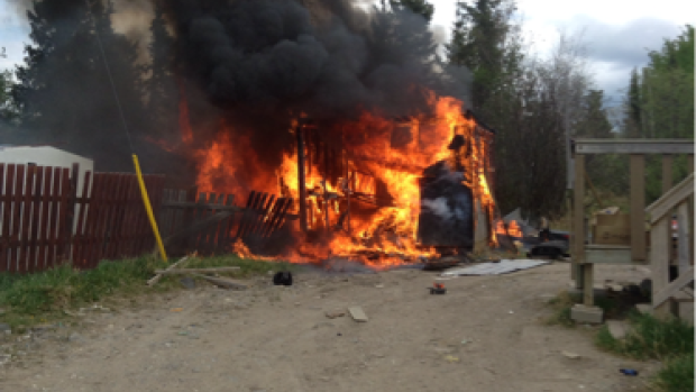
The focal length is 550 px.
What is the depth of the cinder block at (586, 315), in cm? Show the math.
Edges: (570, 312), (603, 315)
True size ≈ 34.6 cm
Apparent size = sqrt((603 - 570)^2 + (315 - 312)^2) = 33 px
Depth = focal length * true size / apparent size = 550 * 34.6 / 33 = 576.7 cm
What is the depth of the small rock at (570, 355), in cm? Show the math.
Edges: (561, 353), (580, 358)
True size ≈ 18.0 cm
Apparent size = sqrt((580 - 561)^2 + (358 - 353)^2) = 20 px
Depth = focal length * true size / apparent size = 550 * 18.0 / 20 = 495.0 cm
